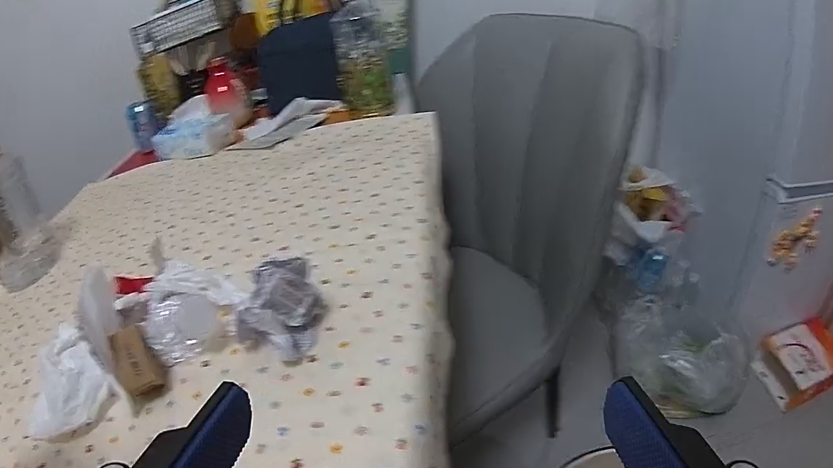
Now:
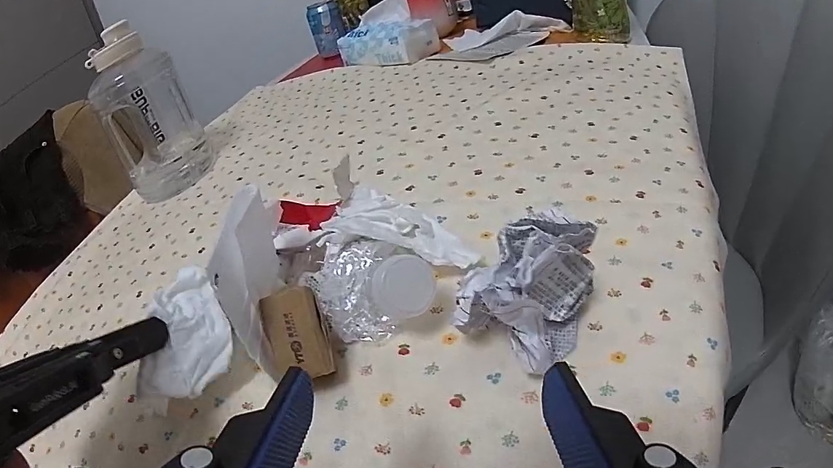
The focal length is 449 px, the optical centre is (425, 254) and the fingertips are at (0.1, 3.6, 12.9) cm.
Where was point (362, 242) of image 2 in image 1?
[172, 296]
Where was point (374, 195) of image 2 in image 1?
[179, 264]
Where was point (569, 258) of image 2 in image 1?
[291, 281]
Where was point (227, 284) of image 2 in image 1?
[86, 325]
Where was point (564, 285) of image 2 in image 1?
[294, 300]
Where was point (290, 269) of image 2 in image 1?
[126, 321]
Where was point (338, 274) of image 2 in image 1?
[158, 320]
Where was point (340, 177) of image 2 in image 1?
[155, 255]
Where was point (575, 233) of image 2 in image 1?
[293, 264]
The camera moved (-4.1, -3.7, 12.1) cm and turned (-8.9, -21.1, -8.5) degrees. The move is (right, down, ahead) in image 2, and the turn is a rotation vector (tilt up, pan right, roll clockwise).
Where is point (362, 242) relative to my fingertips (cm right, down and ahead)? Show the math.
Match in image 1: (172, 296)
Lens distortion: large, but it mostly cancels out here
Corrected for the turn = (172, 296) rotated by (8.9, 21.1, 8.5) degrees = (361, 203)
Parallax in y = 203 − 242 = -39 px
Pixels from centre = 203 − 254 = -51 px
Depth = (focal length × move down − pixels from centre × move ahead) / parallax = (449 × (-3.7) − (-51) × 12.1) / (-39) = (-1661.3 − (-617.1)) / (-39) = -1044.2 / (-39) = 26.8 cm
Right of the camera = (x − centre x) × depth / focal length = (362 − 425) × 26.8 / 449 = -3.8 cm
Down from the camera = (y − centre y) × depth / focal length = (242 − 254) × 26.8 / 449 = -0.7 cm
From the fingertips = (right, down, depth) − fingertips = (-3.8, -0.7, 26.8) − (0.1, 3.6, 12.9) = (-3.9, -4.3, 13.9) cm
Would the fingertips close on that exact spot? no
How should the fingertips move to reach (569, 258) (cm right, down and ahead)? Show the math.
Match in image 1: (291, 281)
Lens distortion: too large to triangulate
Depth ≈ 19.3 cm
Right of the camera ≈ 6.4 cm
Down from the camera ≈ 0.1 cm
From the fingertips = (right, down, depth) − fingertips = (6.4, 0.1, 19.3) − (0.1, 3.6, 12.9) = (6.3, -3.5, 6.4) cm
Would the fingertips close on that exact spot? no
